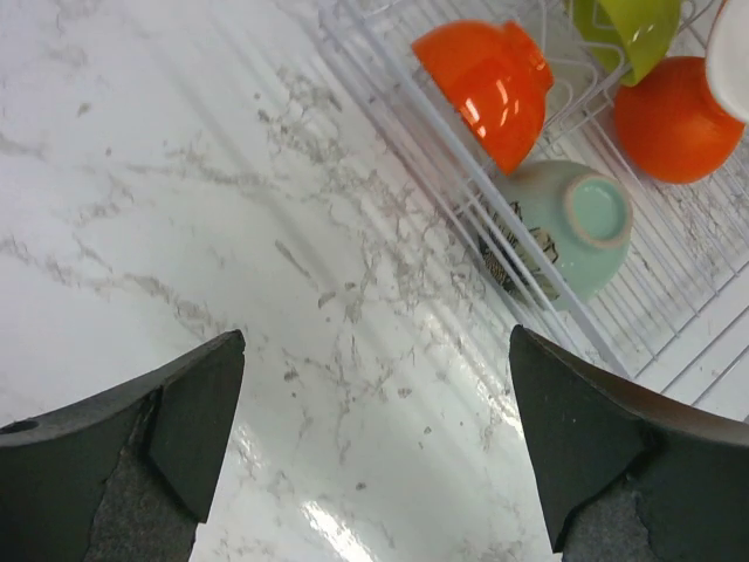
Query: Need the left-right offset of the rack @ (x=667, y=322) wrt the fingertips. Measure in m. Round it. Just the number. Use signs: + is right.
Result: +0.25
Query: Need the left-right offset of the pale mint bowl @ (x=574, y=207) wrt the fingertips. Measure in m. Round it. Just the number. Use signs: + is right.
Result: +0.13
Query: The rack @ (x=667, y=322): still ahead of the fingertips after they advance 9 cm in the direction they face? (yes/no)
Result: yes
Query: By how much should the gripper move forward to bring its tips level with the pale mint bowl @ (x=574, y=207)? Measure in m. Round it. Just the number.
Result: 0.15
